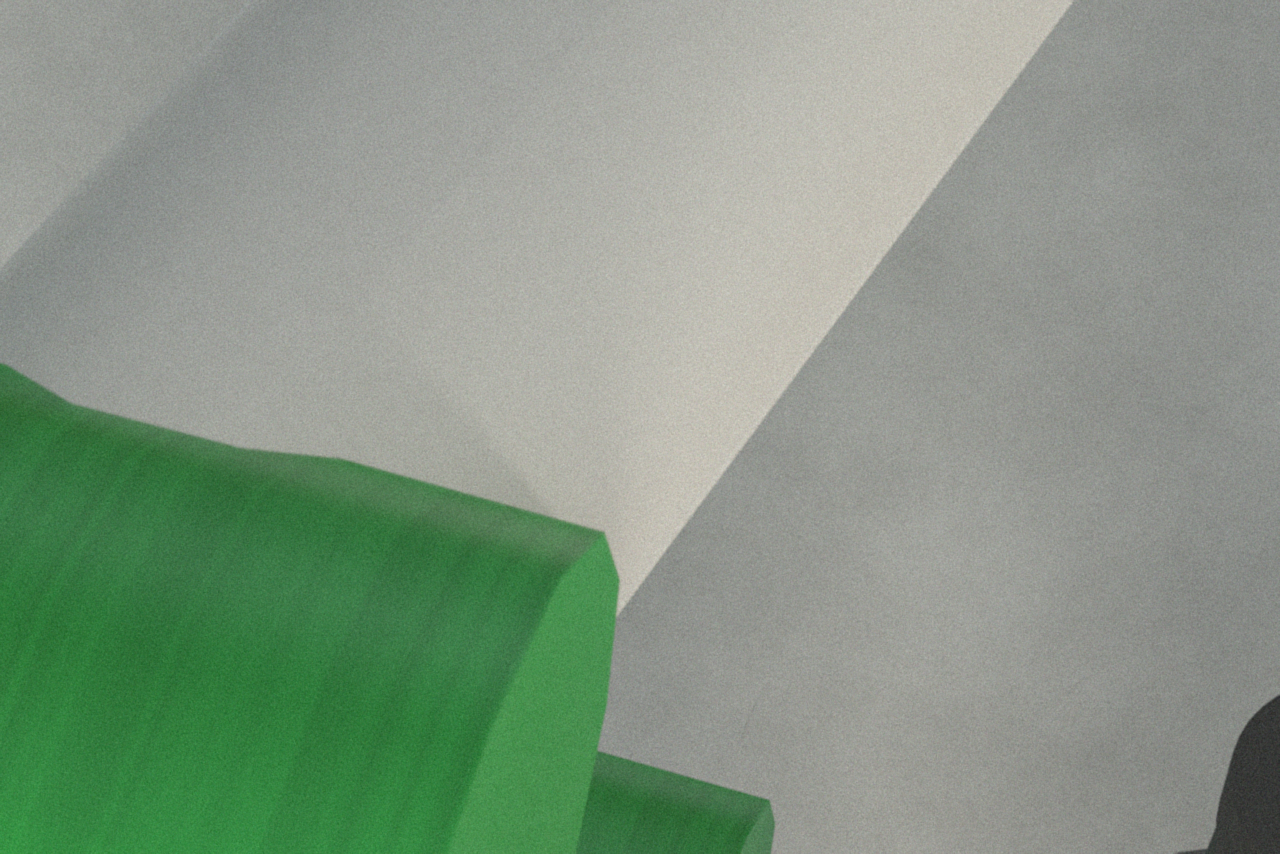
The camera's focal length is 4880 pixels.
Is the surface at <495, 700> or is the surface at <648, 187> the farther one from the camera? -> the surface at <648, 187>
I need to know: is the surface at <147, 635> over 200 millimeters from the camera? Yes or no? -> yes
Is the surface at <267, 701> more distant from the camera than 300 millimeters? Yes or no? -> yes
Which object, the surface at <618, 171> or the surface at <1138, 736>, has more distance to the camera? -> the surface at <1138, 736>
How far from the camera would you say the surface at <834, 281> is? -> approximately 565 millimeters
Estimate how far the surface at <147, 635> lies from the surface at <1138, 736> in the physical scene. -> approximately 545 millimeters
